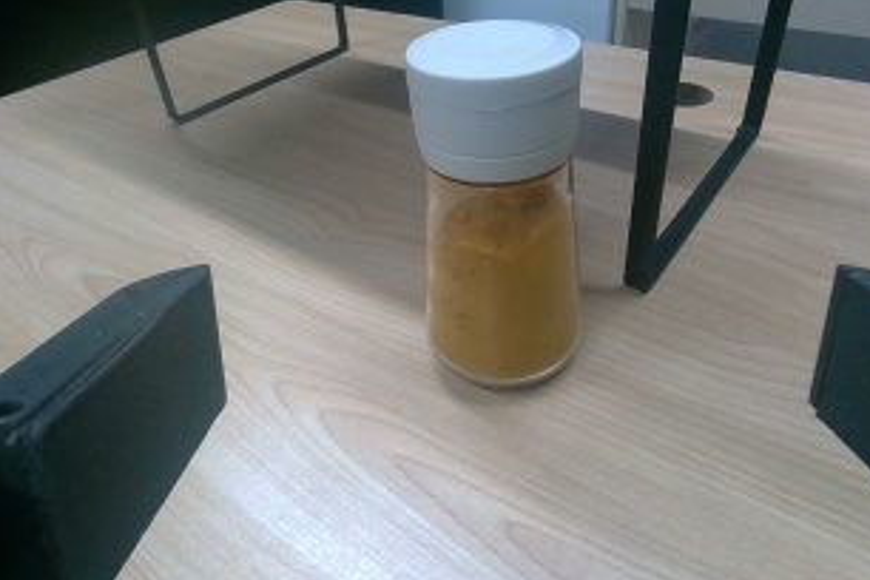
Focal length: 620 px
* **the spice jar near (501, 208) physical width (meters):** 0.06
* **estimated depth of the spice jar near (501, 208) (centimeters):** 23
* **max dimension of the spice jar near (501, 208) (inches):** 6
